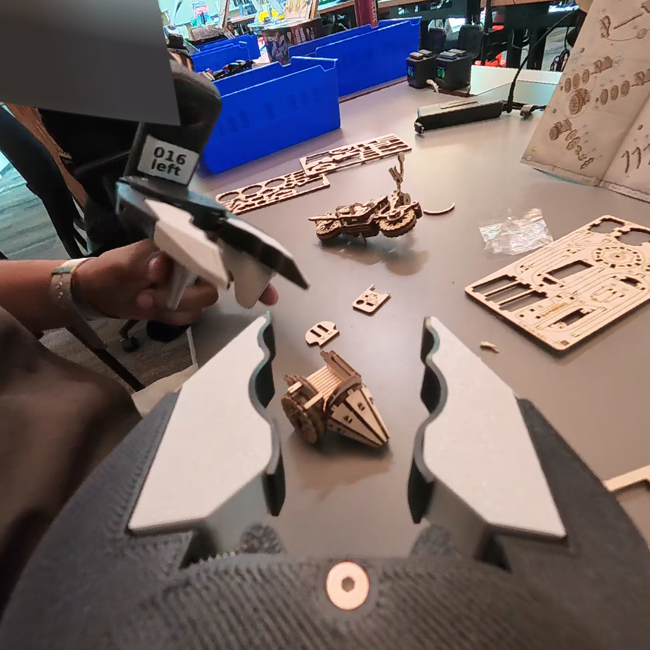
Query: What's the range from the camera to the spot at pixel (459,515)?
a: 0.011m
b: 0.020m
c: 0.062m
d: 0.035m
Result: c
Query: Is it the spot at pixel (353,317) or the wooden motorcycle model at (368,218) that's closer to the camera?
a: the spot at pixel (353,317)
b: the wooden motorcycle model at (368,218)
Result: a
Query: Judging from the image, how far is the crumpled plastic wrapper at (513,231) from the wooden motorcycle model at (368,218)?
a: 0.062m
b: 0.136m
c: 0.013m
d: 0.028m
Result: b
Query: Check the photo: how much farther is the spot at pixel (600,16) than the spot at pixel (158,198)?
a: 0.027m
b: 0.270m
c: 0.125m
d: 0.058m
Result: d
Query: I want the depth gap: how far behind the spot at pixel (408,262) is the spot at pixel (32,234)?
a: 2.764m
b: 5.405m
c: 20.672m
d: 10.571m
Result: a
